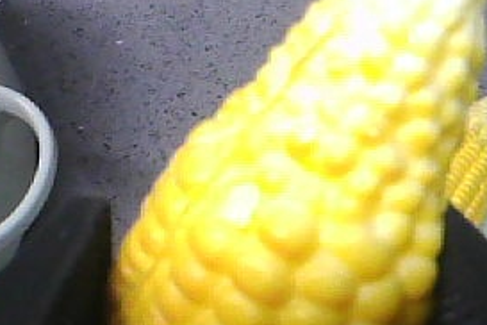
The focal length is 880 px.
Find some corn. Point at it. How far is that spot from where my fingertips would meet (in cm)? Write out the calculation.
Where the fingertips would meet: pixel (260, 266), depth ≈ 12.0 cm
Corn: pixel (275, 275), depth ≈ 9.4 cm
Ahead = object depth - fingertip depth = 9.4 - 12.0 = -2.6 cm
Right of the fingertips ≈ 0.2 cm
Down from the fingertips ≈ -0.6 cm
Straight-line distance = √(ahead² + right² + down²) = √((-2.6)² + 0.2² + (-0.6)²) = 2.7 cm
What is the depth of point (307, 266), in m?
0.094
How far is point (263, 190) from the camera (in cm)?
9.8
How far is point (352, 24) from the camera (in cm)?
10.6
